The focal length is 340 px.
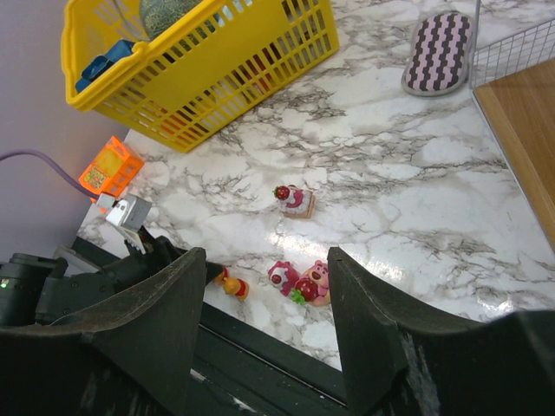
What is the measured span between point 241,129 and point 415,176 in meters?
0.35

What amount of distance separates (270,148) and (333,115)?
12.5cm

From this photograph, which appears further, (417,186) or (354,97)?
(354,97)

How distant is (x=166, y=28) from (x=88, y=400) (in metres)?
0.57

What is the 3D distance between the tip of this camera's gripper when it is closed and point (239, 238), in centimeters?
44.2

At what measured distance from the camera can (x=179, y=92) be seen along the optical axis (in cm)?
57.1

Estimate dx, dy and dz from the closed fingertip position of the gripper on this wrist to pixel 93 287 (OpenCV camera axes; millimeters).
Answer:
(-190, 62, 206)

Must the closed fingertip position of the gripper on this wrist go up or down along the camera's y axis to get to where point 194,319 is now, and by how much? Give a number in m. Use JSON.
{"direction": "down", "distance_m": 0.021}

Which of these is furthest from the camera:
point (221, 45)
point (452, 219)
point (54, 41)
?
point (54, 41)

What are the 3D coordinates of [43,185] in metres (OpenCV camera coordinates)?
(-0.516, -0.052, 0.736)

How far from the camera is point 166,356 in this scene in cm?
9.5

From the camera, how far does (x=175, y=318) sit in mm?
103

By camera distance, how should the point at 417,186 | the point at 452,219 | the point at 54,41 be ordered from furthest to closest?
the point at 54,41 → the point at 417,186 → the point at 452,219

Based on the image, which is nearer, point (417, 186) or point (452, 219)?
point (452, 219)

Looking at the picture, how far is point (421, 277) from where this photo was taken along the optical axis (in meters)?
0.44

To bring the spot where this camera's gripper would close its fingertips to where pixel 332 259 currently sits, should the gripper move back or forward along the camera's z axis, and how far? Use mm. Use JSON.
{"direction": "back", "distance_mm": 18}

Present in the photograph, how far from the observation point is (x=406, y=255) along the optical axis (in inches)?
18.00

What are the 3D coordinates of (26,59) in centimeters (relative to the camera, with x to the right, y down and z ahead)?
(-49.9, -29.7, 66.3)

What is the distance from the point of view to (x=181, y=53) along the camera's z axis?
1.679ft

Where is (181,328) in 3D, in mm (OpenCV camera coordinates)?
(-32, 38, 109)

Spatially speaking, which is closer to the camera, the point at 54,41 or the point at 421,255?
the point at 421,255

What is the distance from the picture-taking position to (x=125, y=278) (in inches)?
16.91

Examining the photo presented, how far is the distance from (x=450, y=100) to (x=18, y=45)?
78.7 cm

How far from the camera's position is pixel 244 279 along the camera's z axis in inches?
21.83

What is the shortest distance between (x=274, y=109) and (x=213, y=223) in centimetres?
24.6

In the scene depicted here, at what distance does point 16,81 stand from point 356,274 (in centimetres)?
81.6

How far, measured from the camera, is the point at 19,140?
683 millimetres
